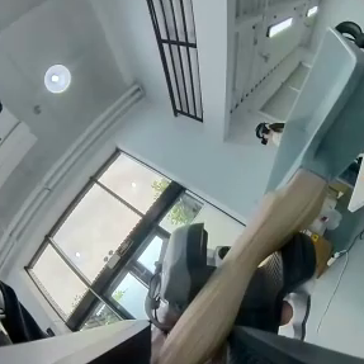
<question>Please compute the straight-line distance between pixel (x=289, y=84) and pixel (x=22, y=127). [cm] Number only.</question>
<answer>610</answer>
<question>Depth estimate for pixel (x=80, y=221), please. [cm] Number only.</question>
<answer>369</answer>
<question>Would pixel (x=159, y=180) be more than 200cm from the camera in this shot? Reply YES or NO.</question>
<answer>YES.</answer>
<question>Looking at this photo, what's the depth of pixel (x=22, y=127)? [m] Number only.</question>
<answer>3.10</answer>
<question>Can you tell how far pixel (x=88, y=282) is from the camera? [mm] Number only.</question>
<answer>3023</answer>
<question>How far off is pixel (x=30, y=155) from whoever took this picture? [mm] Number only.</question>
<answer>3495</answer>
